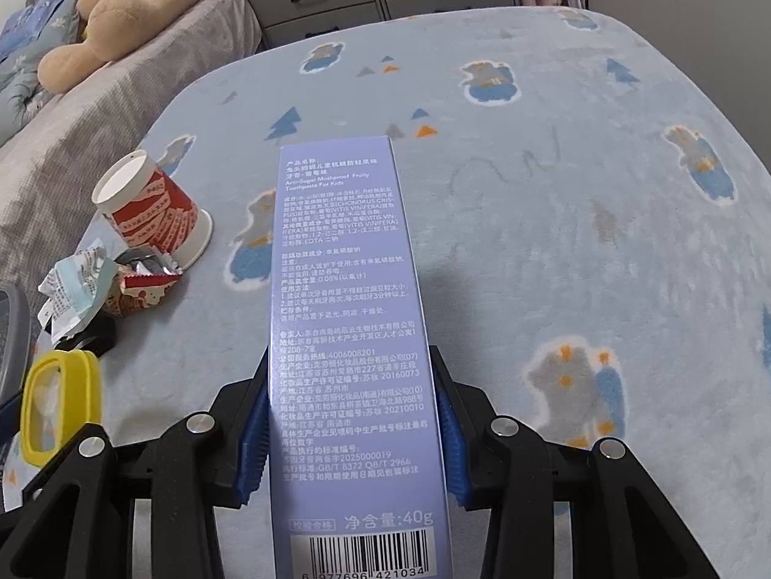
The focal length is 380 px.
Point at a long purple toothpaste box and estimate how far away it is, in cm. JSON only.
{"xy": [357, 469], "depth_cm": 8.0}
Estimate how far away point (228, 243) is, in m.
0.27
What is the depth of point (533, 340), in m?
0.17
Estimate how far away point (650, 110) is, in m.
0.23
